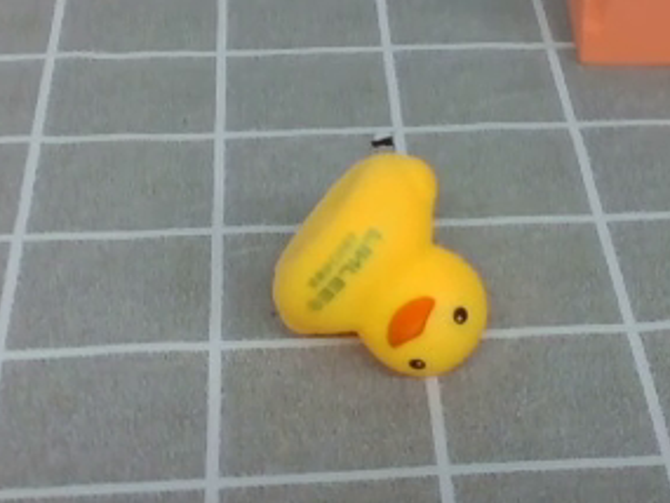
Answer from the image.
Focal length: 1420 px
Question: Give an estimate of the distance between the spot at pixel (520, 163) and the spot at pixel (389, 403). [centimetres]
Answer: Somewhere around 9.4cm.

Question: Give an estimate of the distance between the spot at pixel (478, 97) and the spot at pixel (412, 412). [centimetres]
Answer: Somewhere around 12.1cm.

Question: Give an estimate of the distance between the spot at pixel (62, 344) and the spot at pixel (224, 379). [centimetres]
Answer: Somewhere around 4.0cm.

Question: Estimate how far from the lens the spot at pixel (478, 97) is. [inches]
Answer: It's roughly 15.9in from the lens.

